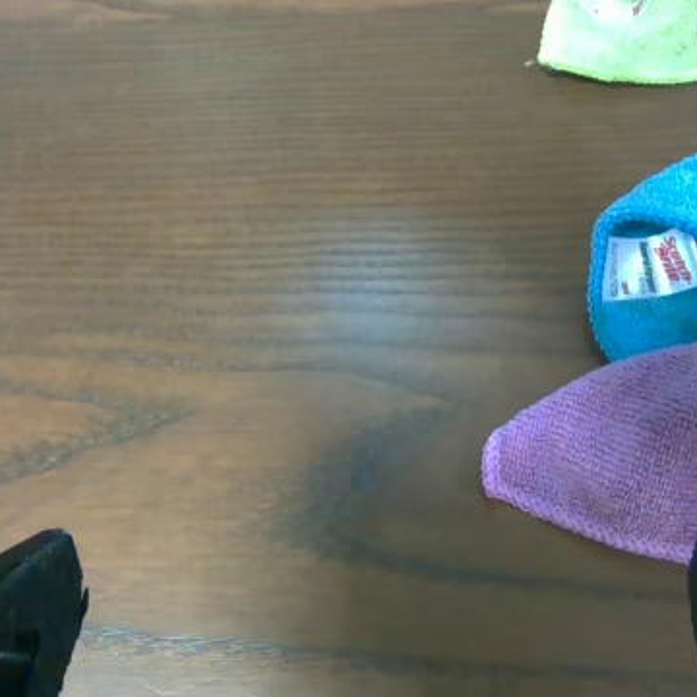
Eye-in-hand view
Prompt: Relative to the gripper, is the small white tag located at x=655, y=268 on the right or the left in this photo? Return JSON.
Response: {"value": "right"}

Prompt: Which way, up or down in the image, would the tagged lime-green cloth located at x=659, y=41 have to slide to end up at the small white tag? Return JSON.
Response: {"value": "down"}

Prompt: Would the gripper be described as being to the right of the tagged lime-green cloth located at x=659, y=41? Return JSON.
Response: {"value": false}

